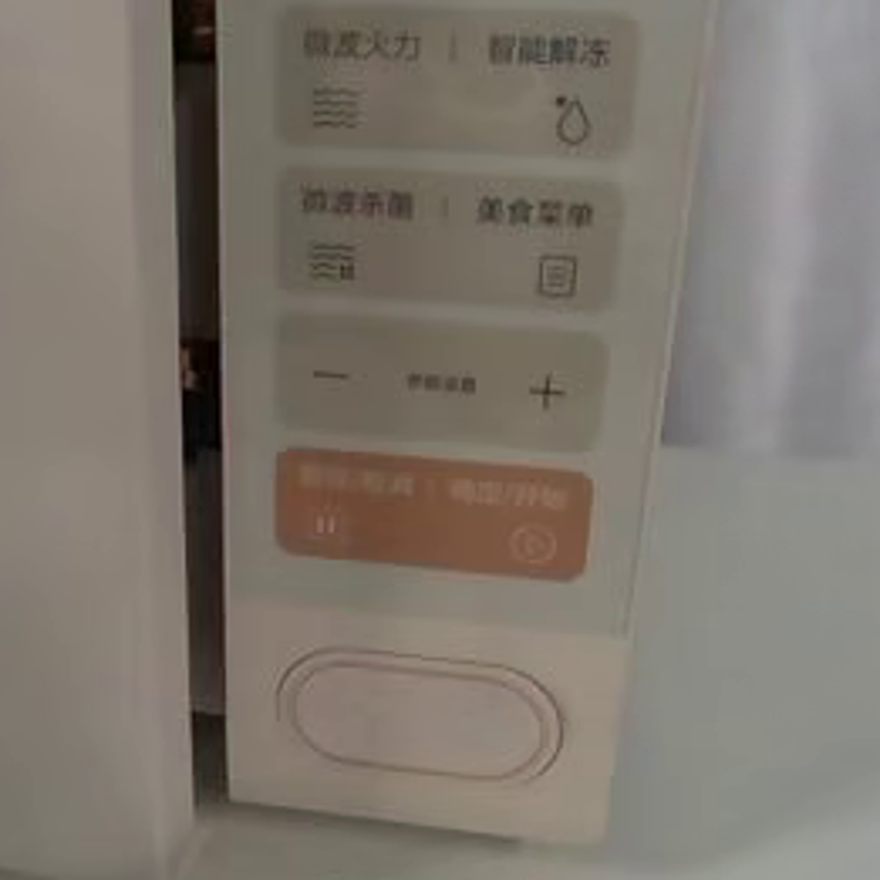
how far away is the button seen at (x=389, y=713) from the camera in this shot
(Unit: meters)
0.269 m
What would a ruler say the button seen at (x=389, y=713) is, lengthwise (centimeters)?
5.7 cm
